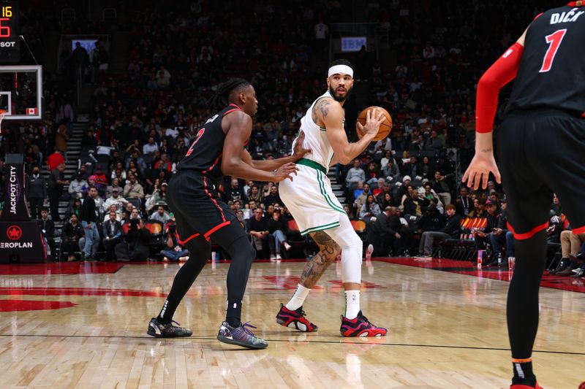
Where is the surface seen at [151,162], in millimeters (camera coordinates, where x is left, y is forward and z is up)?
(3850, 19031, 880)

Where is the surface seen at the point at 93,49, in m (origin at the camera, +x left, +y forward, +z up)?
(7.21, 25.19, 5.24)

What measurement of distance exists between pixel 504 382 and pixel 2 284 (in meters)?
7.89

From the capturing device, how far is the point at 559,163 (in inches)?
104

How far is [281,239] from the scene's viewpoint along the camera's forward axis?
15.5 m

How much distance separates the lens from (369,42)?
2709 centimetres

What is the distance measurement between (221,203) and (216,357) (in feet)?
3.56

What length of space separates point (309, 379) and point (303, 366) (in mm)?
349

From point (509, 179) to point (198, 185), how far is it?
234cm

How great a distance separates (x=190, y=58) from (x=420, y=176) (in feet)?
36.3

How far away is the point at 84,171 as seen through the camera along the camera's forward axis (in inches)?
726

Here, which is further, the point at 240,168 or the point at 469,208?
the point at 469,208

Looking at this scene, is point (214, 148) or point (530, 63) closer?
point (530, 63)

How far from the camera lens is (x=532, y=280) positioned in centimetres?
288

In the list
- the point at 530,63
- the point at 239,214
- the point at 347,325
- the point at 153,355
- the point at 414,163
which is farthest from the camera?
the point at 414,163

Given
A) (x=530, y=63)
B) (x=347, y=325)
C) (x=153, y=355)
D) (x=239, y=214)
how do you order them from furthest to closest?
(x=239, y=214)
(x=347, y=325)
(x=153, y=355)
(x=530, y=63)

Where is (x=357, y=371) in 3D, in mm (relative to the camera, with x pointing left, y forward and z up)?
(-335, 3600, -915)

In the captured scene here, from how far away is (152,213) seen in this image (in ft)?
53.4

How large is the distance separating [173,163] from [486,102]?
16617 millimetres

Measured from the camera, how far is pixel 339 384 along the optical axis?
3295 millimetres

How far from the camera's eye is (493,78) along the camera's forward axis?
2846 mm

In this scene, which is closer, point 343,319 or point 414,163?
point 343,319

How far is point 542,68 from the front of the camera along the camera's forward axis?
9.01ft
